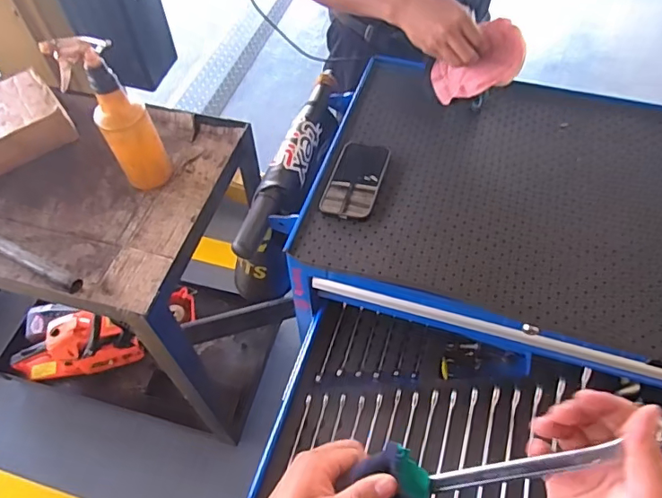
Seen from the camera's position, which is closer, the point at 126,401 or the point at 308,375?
the point at 308,375

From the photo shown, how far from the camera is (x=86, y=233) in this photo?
0.911m

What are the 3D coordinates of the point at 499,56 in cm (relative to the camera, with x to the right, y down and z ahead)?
(26.7, -30.4, 81.0)

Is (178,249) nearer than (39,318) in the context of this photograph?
Yes

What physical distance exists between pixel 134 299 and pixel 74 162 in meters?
0.378

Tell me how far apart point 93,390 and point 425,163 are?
1.318 meters

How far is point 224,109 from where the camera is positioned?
2374 millimetres

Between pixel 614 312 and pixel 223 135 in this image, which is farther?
pixel 223 135

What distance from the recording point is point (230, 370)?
154.8cm

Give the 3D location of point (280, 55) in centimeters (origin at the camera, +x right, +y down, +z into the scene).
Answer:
(-25.9, -98.7, 261.4)

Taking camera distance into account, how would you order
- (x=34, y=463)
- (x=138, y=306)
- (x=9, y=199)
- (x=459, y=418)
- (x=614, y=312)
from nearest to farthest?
(x=614, y=312), (x=459, y=418), (x=138, y=306), (x=9, y=199), (x=34, y=463)

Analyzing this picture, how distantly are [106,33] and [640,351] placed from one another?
1325mm

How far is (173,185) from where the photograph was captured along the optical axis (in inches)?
38.68

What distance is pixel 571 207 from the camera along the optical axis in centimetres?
72.2

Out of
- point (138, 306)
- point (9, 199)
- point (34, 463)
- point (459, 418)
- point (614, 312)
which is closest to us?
point (614, 312)

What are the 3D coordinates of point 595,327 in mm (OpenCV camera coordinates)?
(326, 98, 611)

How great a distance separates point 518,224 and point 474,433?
0.983ft

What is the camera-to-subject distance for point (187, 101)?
237.9 centimetres

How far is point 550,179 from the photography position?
0.756 meters

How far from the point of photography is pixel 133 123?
0.859m

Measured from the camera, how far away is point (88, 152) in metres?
1.040

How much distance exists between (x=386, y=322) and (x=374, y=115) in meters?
0.344

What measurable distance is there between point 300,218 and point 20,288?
53.1cm
